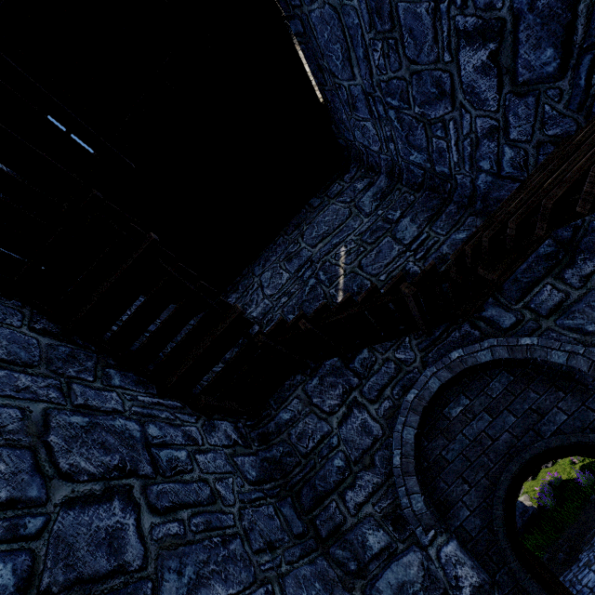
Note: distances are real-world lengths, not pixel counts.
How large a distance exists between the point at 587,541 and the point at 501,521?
9.48 meters

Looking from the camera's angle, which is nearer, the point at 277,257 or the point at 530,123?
the point at 530,123

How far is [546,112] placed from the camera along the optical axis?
3.39 m

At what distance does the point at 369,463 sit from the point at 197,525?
2621mm

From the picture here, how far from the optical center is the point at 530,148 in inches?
153

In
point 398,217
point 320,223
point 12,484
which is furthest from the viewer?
point 320,223

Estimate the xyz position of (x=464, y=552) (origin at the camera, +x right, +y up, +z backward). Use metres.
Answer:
(2.17, -3.32, -3.87)

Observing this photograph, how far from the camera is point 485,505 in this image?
4160 mm

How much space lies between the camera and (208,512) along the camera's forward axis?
3.46 metres

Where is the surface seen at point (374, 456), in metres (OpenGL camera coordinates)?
(1.20, -2.47, -4.64)

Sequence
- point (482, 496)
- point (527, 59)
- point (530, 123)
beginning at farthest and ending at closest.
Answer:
1. point (482, 496)
2. point (530, 123)
3. point (527, 59)

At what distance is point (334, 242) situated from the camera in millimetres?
6926

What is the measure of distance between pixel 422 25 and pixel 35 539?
6335 millimetres

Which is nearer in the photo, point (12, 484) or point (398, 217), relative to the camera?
point (12, 484)

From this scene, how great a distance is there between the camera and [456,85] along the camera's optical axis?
3953 millimetres

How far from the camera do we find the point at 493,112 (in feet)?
12.7

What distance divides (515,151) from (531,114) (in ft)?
1.94

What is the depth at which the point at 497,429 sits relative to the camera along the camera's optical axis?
14.6 feet

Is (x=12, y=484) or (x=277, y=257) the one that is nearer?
(x=12, y=484)

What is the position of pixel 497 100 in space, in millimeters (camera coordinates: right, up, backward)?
(2496, 2450, -3707)

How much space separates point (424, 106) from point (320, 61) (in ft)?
7.90

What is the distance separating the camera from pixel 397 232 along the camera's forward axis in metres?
6.20

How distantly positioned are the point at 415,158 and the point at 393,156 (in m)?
0.62
